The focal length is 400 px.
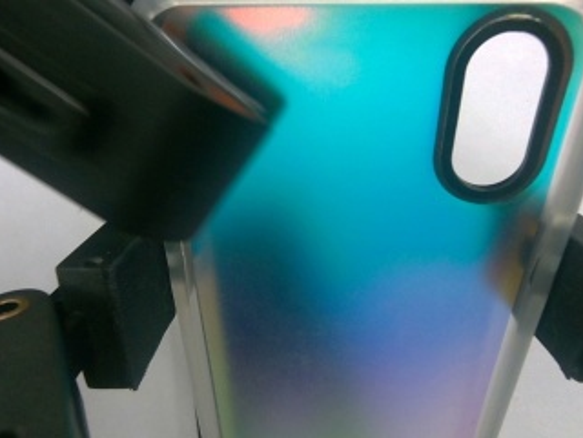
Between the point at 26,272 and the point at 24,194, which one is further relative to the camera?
the point at 24,194

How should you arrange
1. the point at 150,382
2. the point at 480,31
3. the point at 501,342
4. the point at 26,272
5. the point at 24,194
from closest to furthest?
the point at 480,31 → the point at 501,342 → the point at 150,382 → the point at 26,272 → the point at 24,194

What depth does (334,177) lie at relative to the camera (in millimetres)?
73

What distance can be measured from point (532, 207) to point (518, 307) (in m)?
0.024

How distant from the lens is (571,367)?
7.5 cm

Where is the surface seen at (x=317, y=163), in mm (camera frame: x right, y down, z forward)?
(5, -10, 72)

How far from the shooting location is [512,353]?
90 millimetres

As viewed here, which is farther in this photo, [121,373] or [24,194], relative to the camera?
[24,194]

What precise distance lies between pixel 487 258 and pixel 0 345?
0.280 feet

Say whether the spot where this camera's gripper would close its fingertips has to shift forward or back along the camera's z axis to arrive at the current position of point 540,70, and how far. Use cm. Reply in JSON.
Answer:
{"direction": "forward", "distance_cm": 18.7}

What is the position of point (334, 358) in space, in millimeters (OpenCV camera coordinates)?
(10, 33, 93)

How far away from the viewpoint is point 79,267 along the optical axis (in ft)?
0.223

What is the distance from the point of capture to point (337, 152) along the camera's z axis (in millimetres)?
72

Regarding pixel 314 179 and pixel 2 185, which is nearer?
pixel 314 179

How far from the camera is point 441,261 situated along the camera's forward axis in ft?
0.262

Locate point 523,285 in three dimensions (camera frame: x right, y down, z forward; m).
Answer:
(0.048, 0.014, 0.080)

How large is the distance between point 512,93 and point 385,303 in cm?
27.6

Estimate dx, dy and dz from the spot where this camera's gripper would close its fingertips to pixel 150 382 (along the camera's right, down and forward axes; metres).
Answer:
(-0.088, 0.080, 0.100)

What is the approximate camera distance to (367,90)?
0.219 ft

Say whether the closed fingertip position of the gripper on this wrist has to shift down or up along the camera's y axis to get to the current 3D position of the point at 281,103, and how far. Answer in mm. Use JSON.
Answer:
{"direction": "up", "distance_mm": 26}

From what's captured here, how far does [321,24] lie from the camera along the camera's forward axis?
62 mm

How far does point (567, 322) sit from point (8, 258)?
0.325m

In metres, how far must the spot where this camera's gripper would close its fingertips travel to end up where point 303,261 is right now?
0.033

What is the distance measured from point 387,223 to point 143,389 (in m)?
0.187

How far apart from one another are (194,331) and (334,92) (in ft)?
0.199

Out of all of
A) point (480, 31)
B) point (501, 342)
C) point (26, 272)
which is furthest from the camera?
point (26, 272)

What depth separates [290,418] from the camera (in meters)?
0.106
